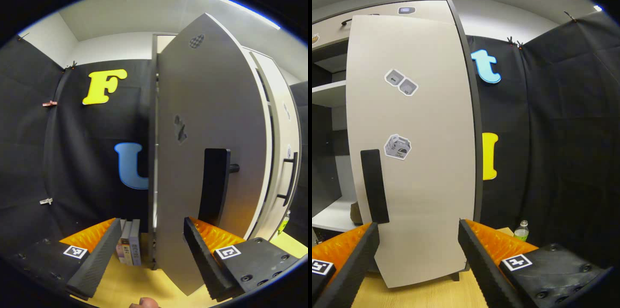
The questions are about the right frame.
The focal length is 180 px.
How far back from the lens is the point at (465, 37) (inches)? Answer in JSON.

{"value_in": 14.0}

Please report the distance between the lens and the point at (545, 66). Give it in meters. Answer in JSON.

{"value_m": 0.929}

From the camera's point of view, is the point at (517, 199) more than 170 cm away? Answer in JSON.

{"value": false}

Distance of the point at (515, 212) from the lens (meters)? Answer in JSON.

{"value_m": 1.270}

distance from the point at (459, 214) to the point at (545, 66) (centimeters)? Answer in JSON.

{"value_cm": 111.7}

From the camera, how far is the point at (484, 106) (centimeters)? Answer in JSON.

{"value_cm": 105.6}

